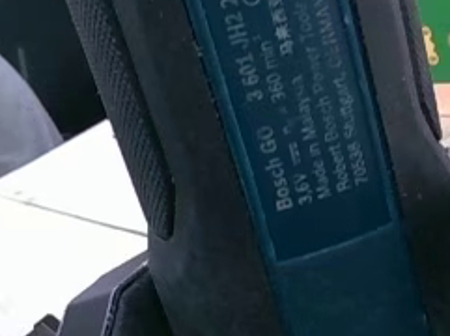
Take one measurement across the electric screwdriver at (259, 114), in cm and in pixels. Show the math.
Real size: about 3.0 cm
Edge pixels: (125, 159), (425, 60)
Size in the image = sqrt((425 - 125)^2 + (159 - 60)^2) = 316 px
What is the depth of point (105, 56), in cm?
6.6
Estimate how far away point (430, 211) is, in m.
0.073
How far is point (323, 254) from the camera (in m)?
0.070
